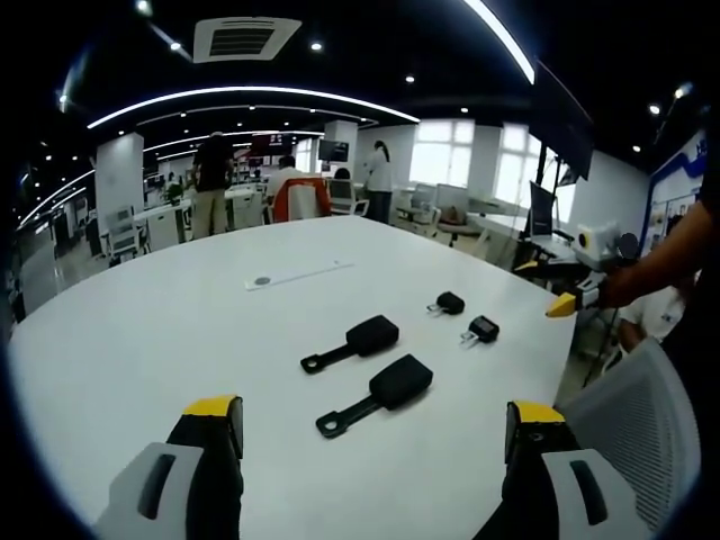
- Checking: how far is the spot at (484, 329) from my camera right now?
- 40.2 centimetres
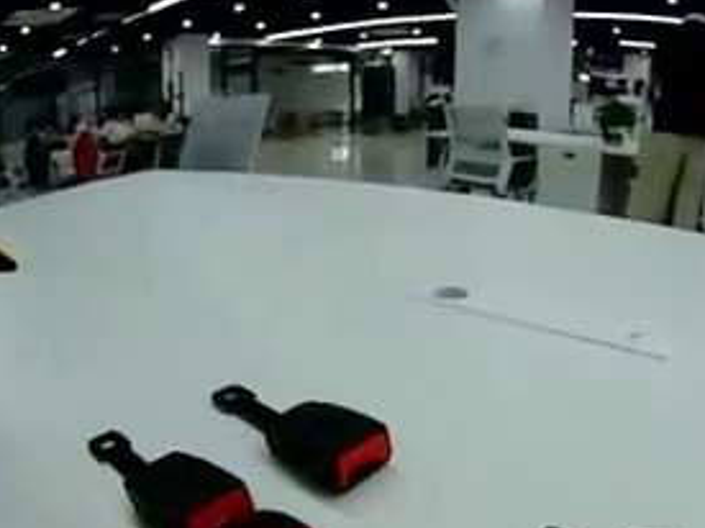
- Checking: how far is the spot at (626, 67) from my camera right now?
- 543.8 centimetres
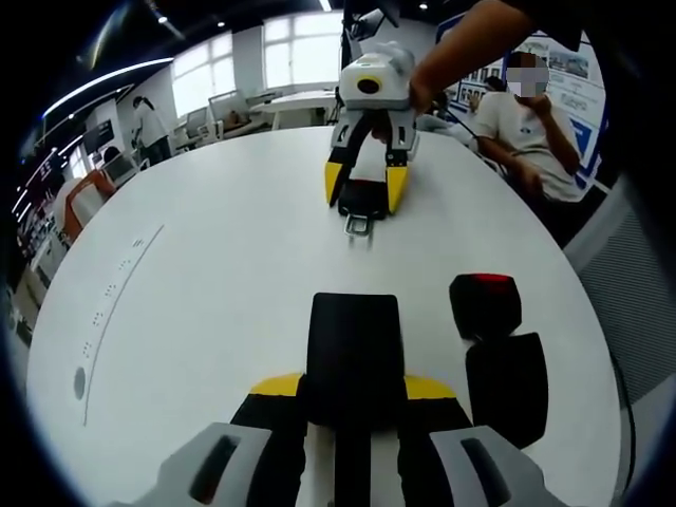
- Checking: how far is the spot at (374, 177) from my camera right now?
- 29.8 centimetres
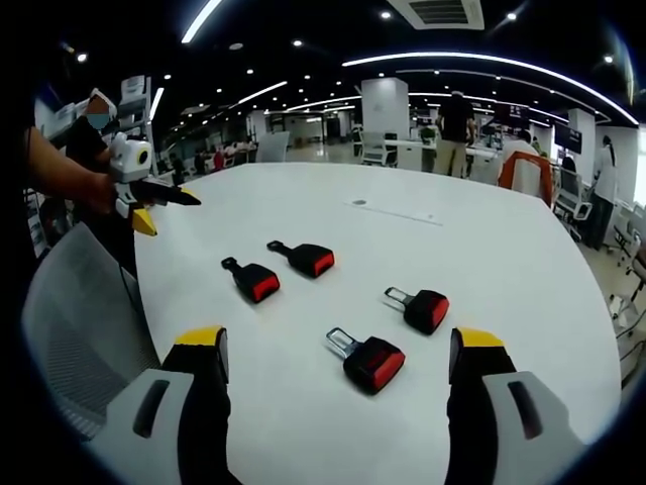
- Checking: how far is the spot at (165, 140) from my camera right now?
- 444.1 centimetres
